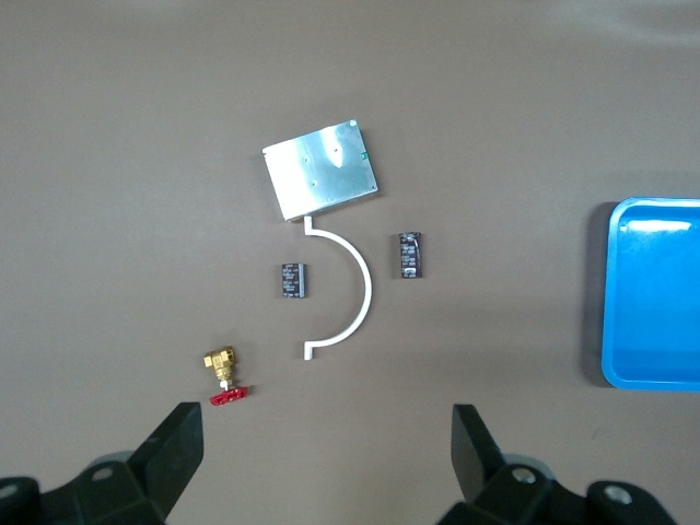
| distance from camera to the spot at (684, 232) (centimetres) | 59.7 |
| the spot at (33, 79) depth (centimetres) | 58.9 |
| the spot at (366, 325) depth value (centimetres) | 60.3 |
